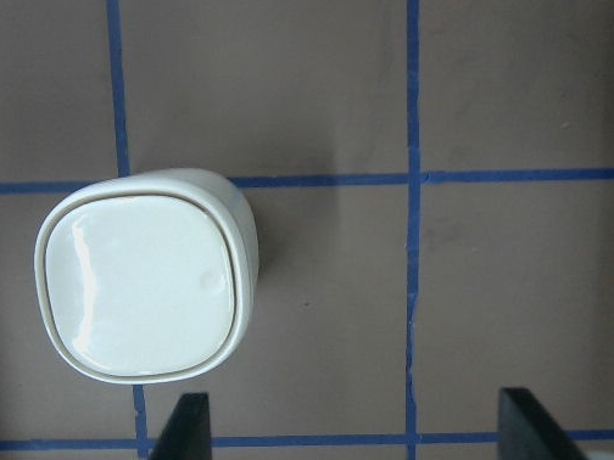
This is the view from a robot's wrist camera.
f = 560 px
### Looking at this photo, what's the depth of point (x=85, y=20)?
Around 444 mm

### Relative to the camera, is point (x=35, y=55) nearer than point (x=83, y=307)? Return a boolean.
False

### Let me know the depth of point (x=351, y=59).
Around 449 mm

